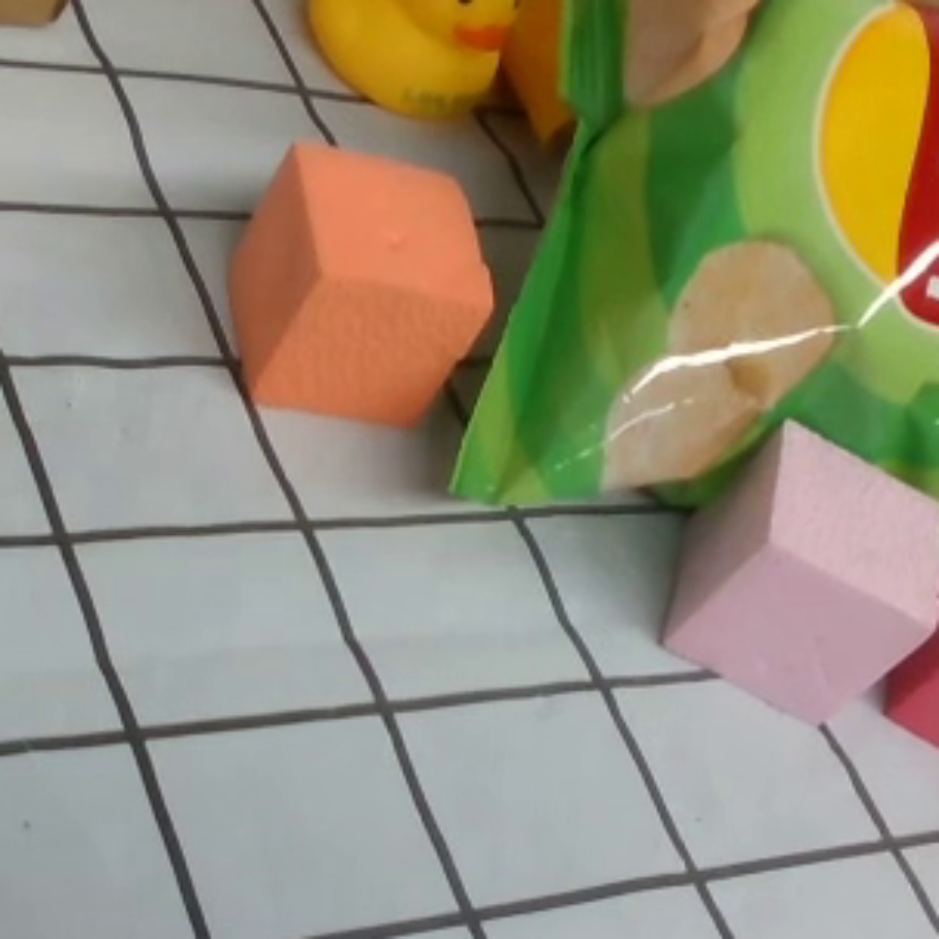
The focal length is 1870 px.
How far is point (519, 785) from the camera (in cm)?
33.1
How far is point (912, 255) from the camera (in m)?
0.349
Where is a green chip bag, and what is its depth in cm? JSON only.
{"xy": [887, 227], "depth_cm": 34.5}
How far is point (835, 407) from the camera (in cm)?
36.5
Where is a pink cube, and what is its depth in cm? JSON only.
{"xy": [801, 574], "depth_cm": 34.5}
